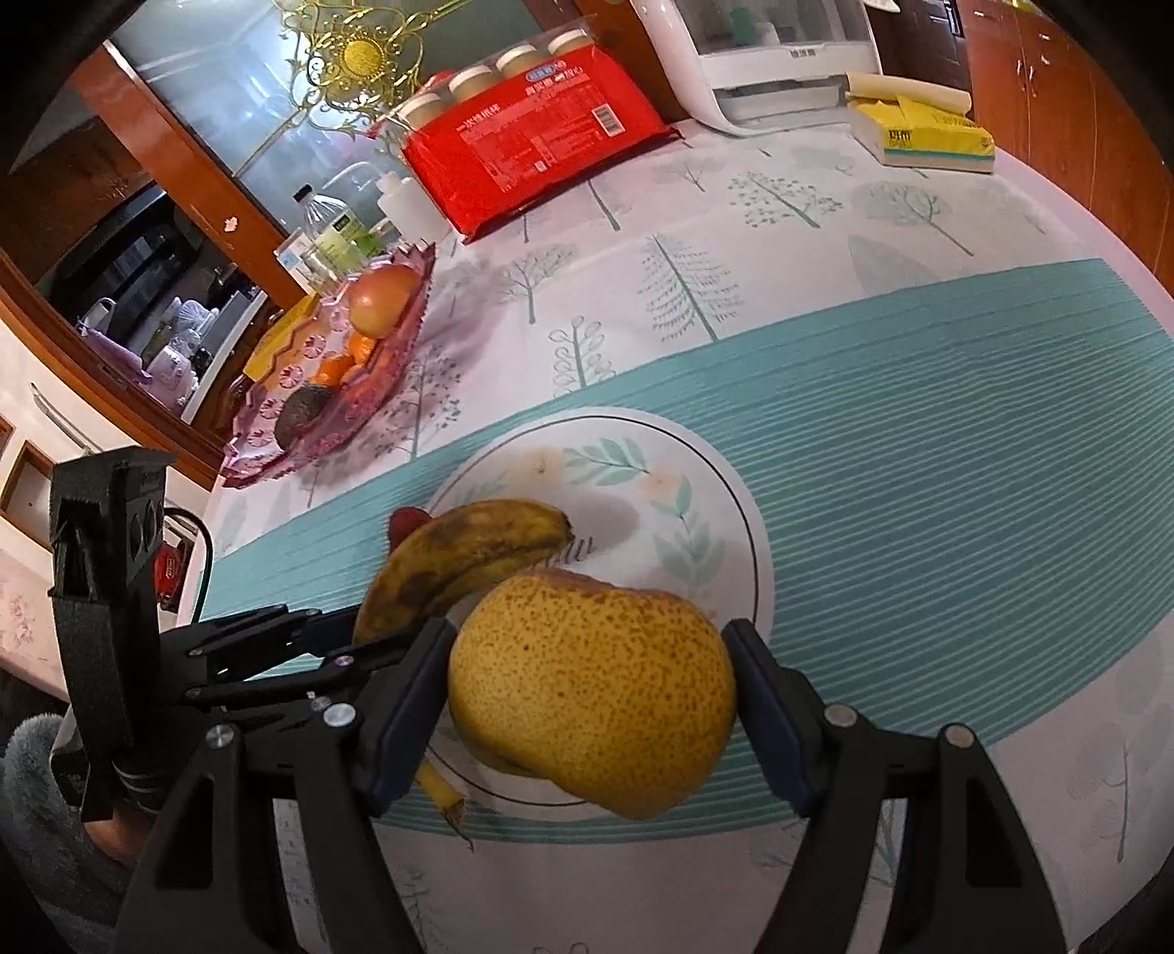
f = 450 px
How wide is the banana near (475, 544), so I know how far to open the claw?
3.2 centimeters
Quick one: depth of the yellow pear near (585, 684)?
8.5 centimeters
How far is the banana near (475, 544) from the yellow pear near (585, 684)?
9.0 centimeters
